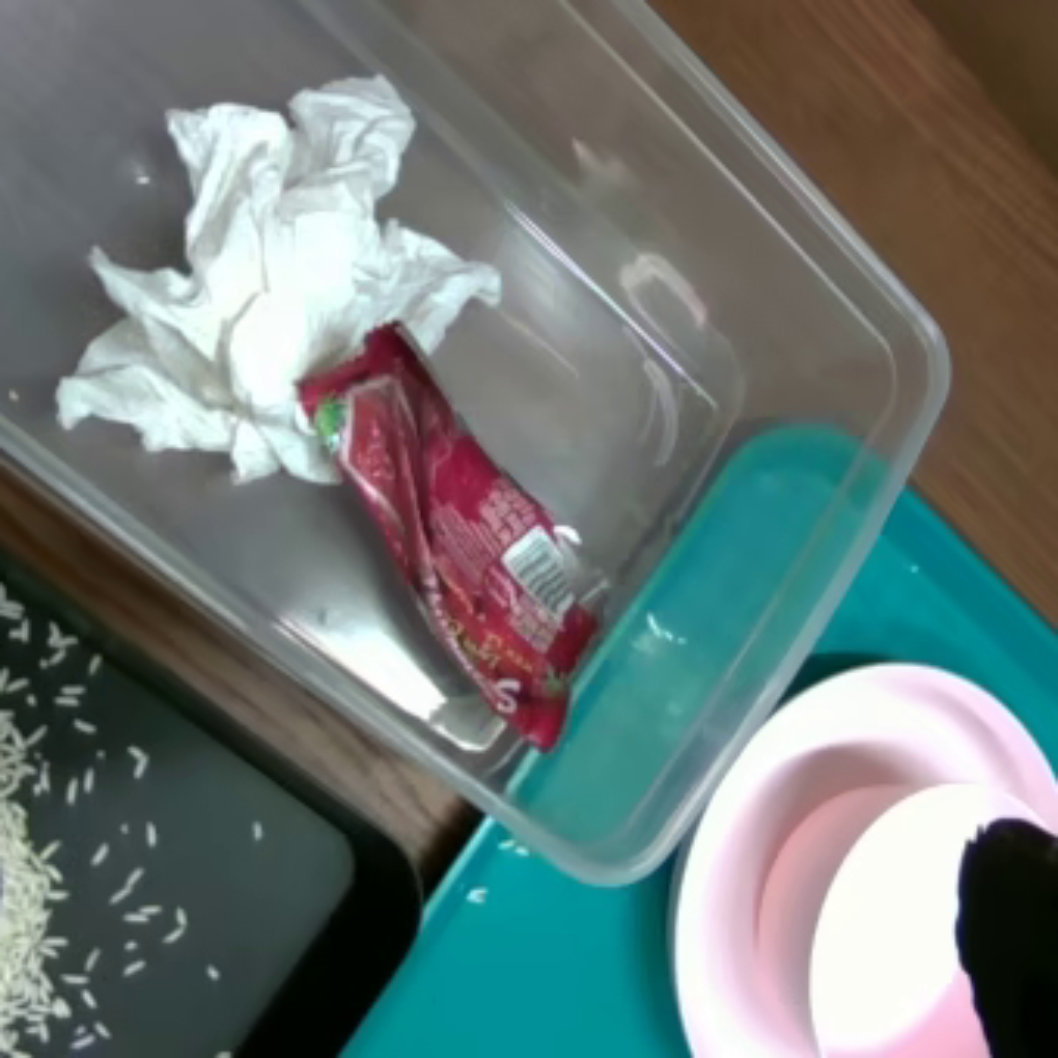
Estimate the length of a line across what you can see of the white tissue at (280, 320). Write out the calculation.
True size ≈ 12.3 cm
Endpoints: (235, 466), (357, 80)
Apparent size = sqrt((357 - 235)^2 + (466 - 80)^2) = 405 px
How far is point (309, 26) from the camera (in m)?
0.34
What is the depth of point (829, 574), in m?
0.27
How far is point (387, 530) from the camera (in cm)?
29.4
